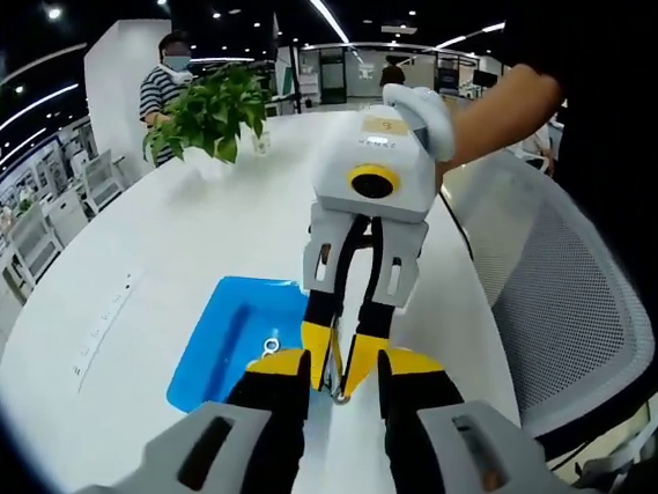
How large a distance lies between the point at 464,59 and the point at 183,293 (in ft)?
22.279

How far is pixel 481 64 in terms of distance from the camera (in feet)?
12.312

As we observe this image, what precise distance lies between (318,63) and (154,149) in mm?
6264

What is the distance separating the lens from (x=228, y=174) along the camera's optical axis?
0.714 m

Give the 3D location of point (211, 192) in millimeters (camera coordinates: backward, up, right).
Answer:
(-614, 149, -331)

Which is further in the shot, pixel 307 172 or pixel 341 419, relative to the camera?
pixel 307 172

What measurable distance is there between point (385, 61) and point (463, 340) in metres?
6.568

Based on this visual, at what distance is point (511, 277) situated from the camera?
0.297 meters

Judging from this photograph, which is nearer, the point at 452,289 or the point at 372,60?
the point at 452,289

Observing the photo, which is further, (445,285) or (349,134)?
(445,285)

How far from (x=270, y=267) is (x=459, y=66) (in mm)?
6619

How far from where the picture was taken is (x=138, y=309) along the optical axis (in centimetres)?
29.9

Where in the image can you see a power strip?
[108,325]

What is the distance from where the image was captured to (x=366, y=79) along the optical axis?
5040 millimetres

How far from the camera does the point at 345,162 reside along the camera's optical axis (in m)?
0.121

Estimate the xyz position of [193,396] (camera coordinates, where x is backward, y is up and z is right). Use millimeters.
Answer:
(-186, -152, -140)

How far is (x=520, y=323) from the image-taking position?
0.235m

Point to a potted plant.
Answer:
[212, 112]

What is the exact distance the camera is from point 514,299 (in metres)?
0.270
